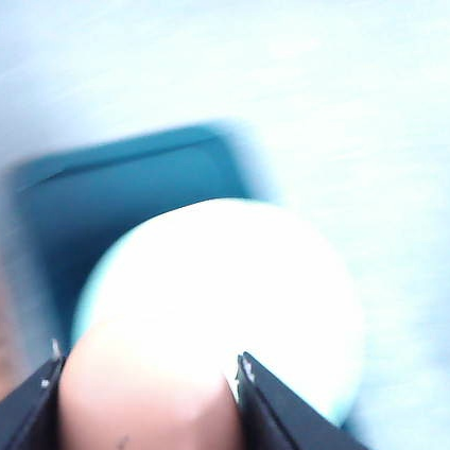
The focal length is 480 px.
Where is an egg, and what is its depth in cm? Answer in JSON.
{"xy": [152, 439], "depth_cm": 9.9}
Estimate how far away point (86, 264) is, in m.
0.29
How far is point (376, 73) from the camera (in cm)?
41.2
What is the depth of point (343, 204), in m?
0.36
